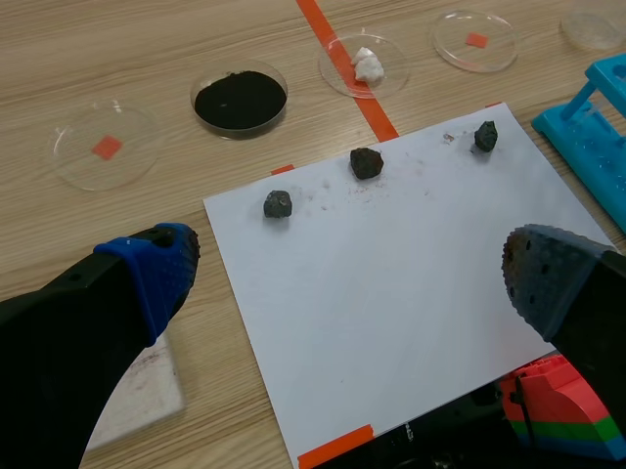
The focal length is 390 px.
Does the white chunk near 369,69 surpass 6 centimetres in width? No
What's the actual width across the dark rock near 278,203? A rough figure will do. Roughly 2 centimetres
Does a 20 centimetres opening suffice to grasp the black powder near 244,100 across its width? Yes
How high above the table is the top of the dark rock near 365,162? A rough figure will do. Roughly 2 centimetres
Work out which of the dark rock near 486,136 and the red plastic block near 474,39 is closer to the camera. The dark rock
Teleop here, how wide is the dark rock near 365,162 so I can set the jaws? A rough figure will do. Roughly 3 centimetres
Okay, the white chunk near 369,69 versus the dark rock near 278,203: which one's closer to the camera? The dark rock
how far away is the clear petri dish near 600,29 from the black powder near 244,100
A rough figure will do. Roughly 40 centimetres
